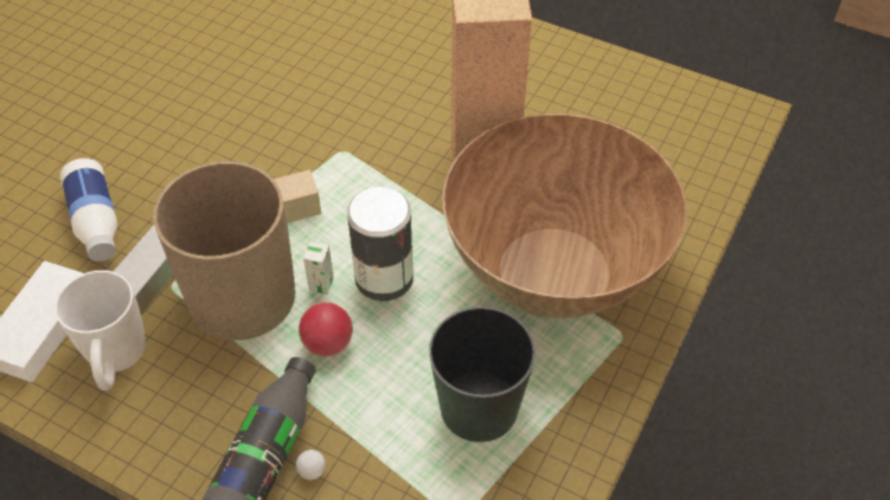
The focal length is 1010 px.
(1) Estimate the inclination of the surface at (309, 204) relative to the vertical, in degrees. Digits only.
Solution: 0
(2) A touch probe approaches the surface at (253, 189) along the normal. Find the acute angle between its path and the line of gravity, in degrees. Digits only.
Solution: 89
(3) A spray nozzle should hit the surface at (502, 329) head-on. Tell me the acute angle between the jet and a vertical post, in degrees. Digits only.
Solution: 85
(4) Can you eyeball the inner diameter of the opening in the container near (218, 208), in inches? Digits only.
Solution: 4.7
